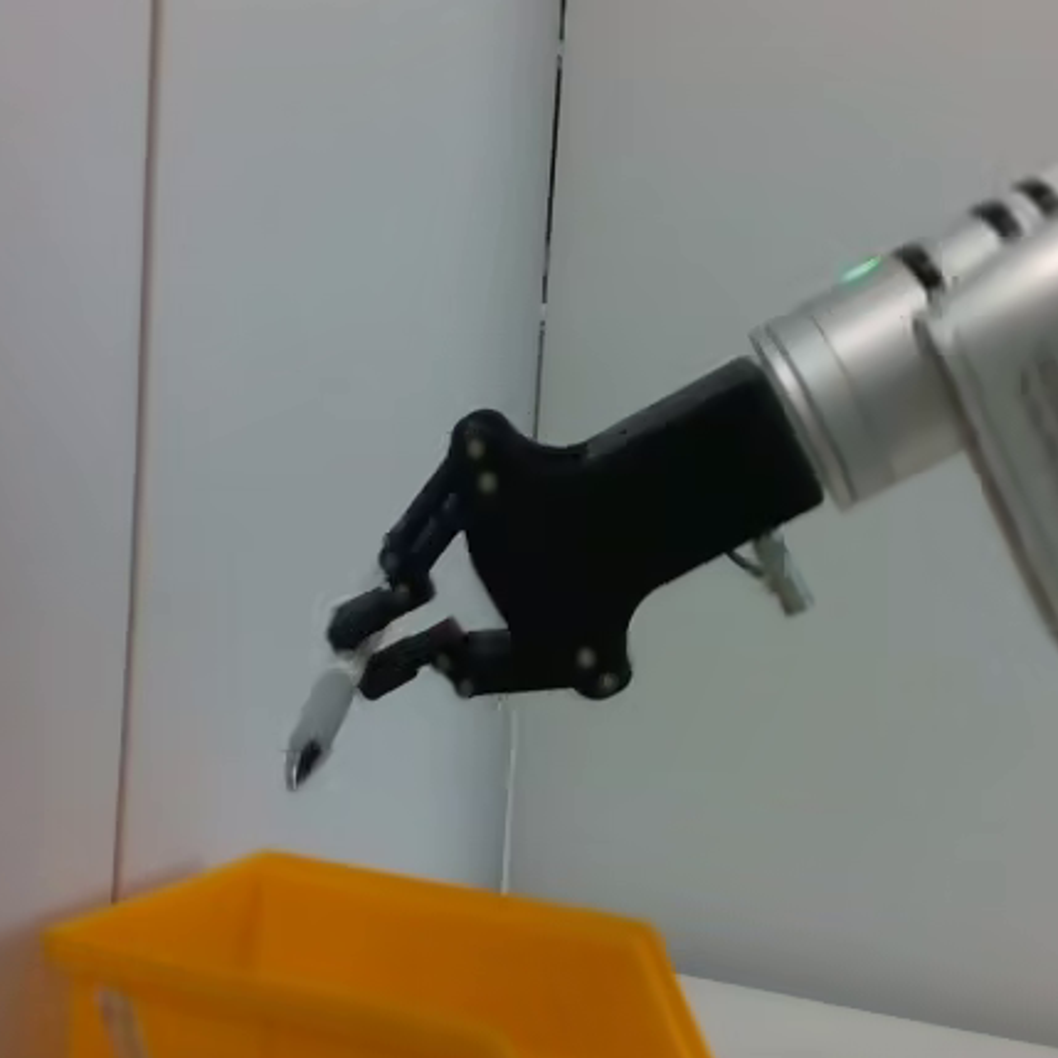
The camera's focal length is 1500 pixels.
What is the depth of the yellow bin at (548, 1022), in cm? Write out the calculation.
Real size ≈ 22.8 cm
Edges: (72, 1018), (691, 1018)
Size in the image = 691 - 72 = 619 px
Distance = focal length · real size / size in the image = 1500 · 22.8 / 619 = 55.3 cm
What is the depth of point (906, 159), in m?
0.836
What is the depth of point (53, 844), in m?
0.573
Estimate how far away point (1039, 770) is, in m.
0.841
